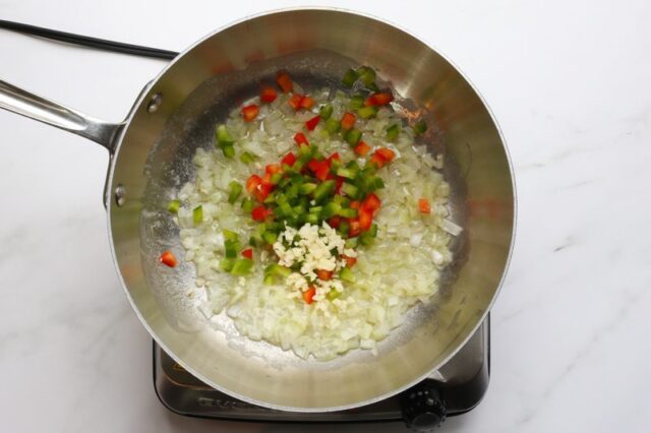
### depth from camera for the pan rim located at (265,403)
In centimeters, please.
62.0 cm

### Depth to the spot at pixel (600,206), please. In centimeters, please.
71.3 cm

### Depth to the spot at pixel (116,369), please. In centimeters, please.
69.4 cm

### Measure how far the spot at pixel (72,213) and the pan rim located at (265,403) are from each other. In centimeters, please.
21.1 cm

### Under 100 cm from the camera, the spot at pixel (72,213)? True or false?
True

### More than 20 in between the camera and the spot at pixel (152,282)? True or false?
True

